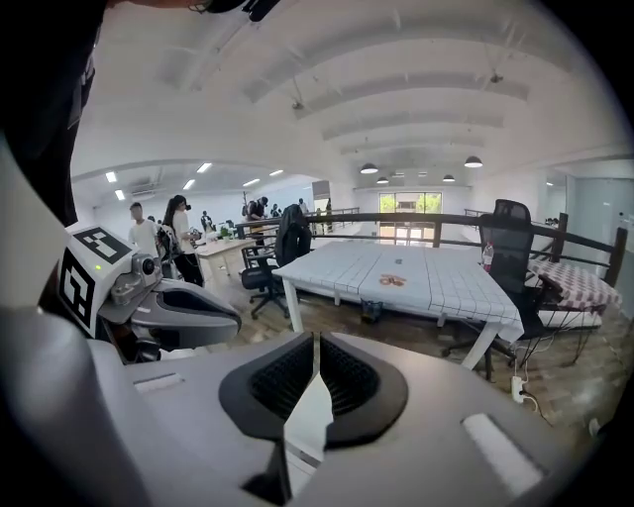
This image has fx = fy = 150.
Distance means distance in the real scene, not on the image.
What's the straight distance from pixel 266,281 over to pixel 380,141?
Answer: 5.13m
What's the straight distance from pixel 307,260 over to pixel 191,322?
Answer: 0.91m
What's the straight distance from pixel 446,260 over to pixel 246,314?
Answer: 1.93m
